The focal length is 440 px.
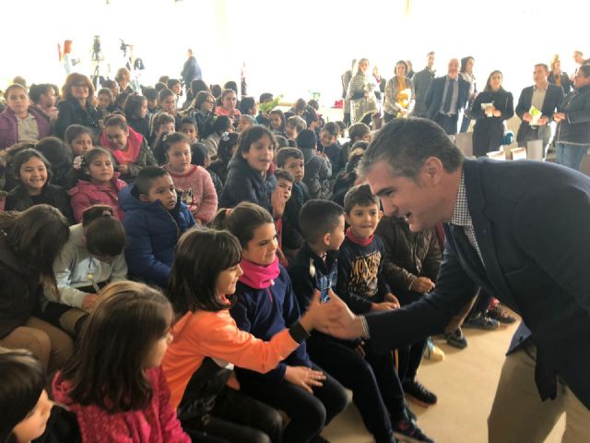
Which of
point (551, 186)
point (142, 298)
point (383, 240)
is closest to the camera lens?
point (551, 186)

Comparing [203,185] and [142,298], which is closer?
[142,298]

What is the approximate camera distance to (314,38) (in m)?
11.6

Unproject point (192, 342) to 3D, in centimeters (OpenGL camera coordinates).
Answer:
(-34, -40, -145)

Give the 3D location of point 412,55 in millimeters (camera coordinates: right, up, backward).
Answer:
(2792, 3931, -10508)

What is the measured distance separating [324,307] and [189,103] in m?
5.89

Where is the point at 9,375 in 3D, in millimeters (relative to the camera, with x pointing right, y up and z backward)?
(-592, -318, -917)

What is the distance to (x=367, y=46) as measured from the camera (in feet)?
36.0

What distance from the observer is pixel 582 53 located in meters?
7.52

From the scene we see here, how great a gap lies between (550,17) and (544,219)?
9.75 meters

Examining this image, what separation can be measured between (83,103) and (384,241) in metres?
3.34

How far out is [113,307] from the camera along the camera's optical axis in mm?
1184

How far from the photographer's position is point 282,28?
38.8 ft

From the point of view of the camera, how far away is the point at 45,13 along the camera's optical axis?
9.20 meters

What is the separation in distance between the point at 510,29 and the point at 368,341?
9.31 m

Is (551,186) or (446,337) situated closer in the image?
(551,186)

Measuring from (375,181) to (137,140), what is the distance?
124 inches

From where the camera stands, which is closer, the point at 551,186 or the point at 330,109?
the point at 551,186

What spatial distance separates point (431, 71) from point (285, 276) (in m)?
6.36

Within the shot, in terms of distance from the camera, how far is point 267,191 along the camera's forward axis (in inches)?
118

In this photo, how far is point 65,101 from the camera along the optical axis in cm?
414

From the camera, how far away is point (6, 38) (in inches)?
343

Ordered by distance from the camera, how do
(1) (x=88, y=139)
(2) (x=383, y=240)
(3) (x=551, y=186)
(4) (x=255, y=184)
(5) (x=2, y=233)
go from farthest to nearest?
(1) (x=88, y=139), (4) (x=255, y=184), (2) (x=383, y=240), (5) (x=2, y=233), (3) (x=551, y=186)
